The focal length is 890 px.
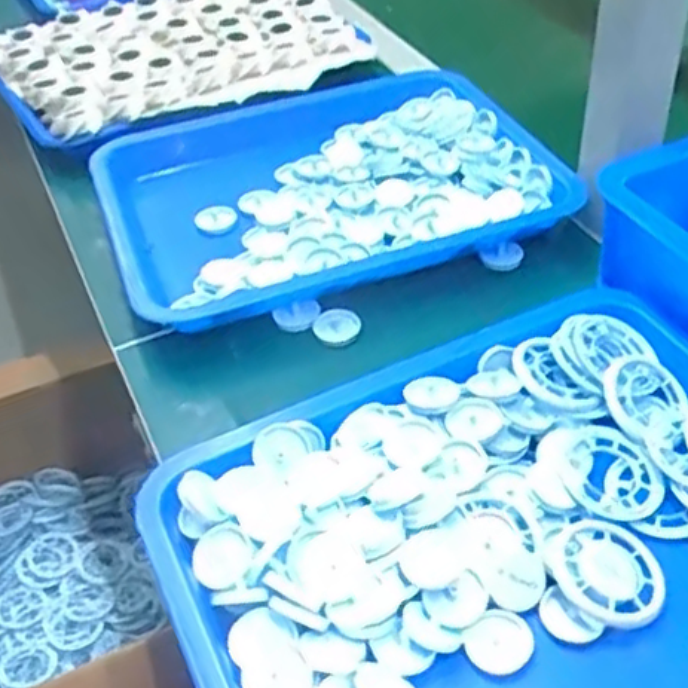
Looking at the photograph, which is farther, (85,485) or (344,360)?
(85,485)

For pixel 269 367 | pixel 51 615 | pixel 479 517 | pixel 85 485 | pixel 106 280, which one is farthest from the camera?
pixel 85 485

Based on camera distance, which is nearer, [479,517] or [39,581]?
[479,517]

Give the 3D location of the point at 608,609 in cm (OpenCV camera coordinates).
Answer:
(12.6, 12.7, 42.6)

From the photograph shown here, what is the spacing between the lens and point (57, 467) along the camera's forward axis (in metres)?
1.12

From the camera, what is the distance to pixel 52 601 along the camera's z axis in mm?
1045

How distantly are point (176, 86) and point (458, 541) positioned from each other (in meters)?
0.53

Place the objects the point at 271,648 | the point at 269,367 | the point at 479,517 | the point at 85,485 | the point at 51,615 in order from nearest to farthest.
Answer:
the point at 271,648 < the point at 479,517 < the point at 269,367 < the point at 51,615 < the point at 85,485

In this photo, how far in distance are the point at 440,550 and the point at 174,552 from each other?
13.2cm

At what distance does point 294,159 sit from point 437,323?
0.685ft

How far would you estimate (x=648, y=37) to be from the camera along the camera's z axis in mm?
571

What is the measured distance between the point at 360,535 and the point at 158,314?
0.686 ft

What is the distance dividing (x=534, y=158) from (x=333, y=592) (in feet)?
1.30

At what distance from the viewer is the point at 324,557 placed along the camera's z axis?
43.7cm

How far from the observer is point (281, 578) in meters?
0.43

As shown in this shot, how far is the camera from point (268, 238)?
25.66 inches

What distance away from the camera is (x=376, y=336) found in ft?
2.10

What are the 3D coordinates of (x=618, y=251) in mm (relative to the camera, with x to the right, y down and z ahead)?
(178, -59, 569)

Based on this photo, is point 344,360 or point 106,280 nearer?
point 344,360

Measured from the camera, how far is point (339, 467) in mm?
479

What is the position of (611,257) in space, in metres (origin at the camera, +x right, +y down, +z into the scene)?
(0.174, -0.056, 0.575)

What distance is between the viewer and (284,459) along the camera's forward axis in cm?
47.7

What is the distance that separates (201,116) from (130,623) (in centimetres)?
57.8
